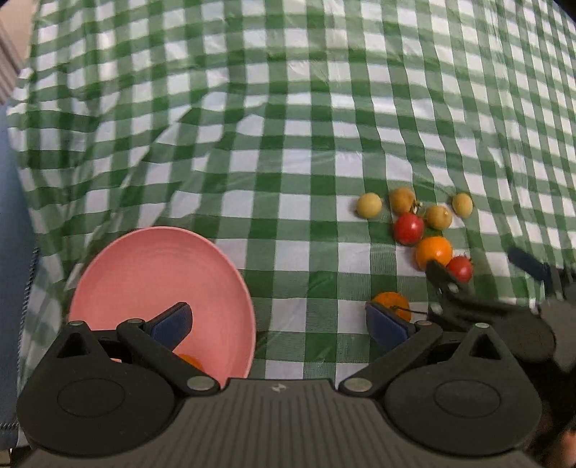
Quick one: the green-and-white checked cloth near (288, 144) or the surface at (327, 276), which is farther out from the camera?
the green-and-white checked cloth near (288, 144)
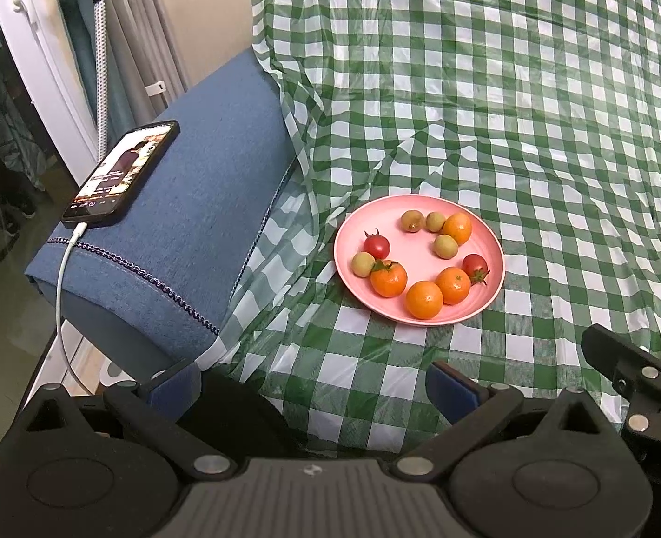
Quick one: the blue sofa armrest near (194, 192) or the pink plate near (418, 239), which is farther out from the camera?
the pink plate
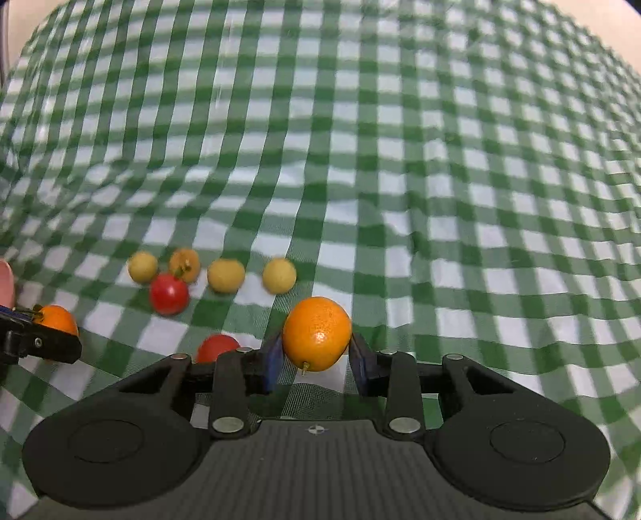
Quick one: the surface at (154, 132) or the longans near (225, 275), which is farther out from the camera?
the surface at (154, 132)
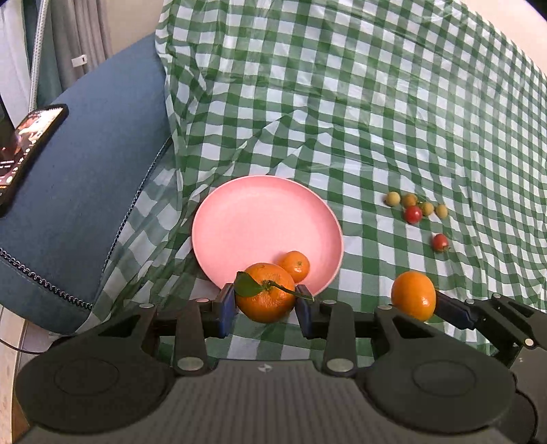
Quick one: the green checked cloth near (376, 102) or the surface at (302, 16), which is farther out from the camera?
the green checked cloth near (376, 102)
